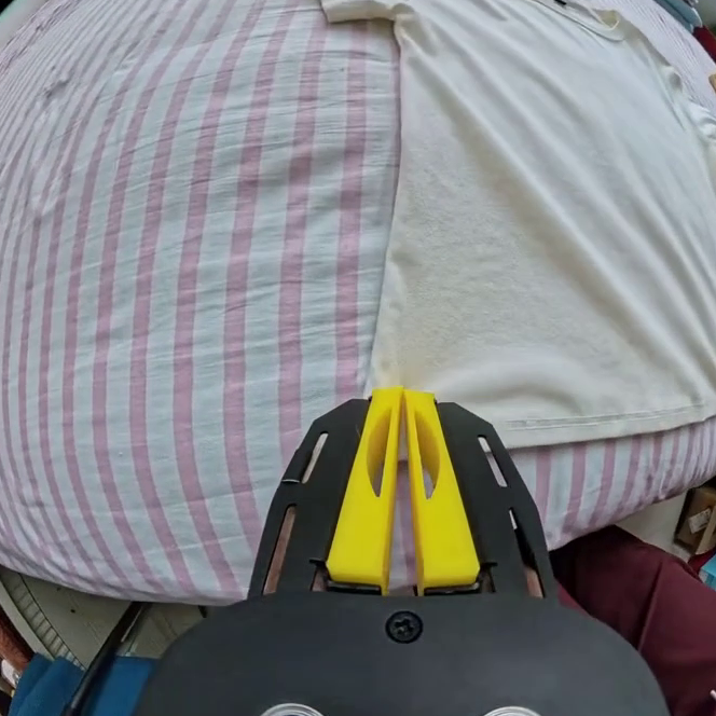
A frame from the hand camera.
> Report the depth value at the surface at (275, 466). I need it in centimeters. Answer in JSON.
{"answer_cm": 20.5}
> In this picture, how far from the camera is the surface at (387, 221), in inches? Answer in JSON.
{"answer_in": 8.5}
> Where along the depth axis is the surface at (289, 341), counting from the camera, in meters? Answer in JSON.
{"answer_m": 0.212}
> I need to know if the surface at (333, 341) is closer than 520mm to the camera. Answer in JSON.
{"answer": true}
